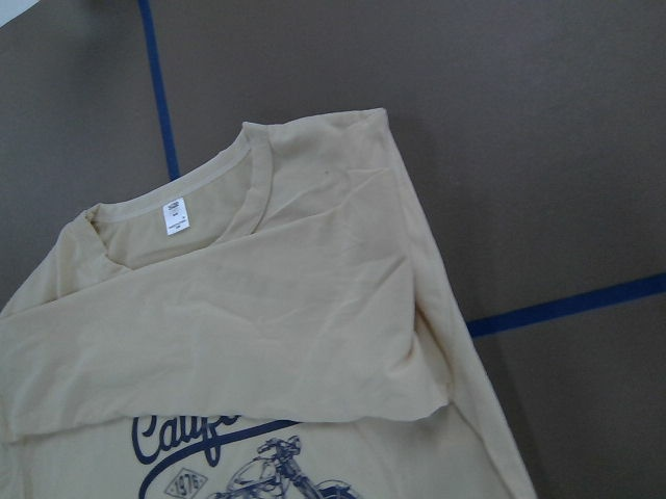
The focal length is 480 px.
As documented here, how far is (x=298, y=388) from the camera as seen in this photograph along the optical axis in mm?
317

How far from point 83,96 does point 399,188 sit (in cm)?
32.0

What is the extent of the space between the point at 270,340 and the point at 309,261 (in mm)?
61

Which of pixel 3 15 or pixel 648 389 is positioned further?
pixel 3 15

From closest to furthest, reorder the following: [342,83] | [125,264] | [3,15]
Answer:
[342,83], [125,264], [3,15]

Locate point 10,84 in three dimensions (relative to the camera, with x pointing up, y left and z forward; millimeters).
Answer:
(162, 321, 475)

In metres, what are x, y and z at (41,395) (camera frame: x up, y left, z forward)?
(-0.123, 0.243, 0.397)

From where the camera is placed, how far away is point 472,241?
29.5 cm

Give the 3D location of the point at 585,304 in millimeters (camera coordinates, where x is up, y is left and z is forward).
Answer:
(-32, -141, 270)

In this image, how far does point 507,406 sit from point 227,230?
224 mm

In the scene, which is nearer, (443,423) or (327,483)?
(443,423)

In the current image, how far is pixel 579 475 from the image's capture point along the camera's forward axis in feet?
0.86

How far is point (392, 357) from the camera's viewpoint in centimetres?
27.9

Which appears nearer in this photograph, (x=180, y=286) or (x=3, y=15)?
(x=180, y=286)

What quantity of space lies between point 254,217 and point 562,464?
248mm

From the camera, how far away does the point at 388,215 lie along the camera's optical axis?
28.8 cm

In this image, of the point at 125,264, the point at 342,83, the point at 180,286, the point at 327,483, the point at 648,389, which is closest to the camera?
the point at 648,389

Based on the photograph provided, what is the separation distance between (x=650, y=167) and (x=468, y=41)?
134 mm

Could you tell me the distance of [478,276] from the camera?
0.956 ft

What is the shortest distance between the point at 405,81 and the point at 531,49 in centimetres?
7.9

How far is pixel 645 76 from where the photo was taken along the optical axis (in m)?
0.27

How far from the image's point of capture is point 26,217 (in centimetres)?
44.6

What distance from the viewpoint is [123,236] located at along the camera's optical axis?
1.304 ft
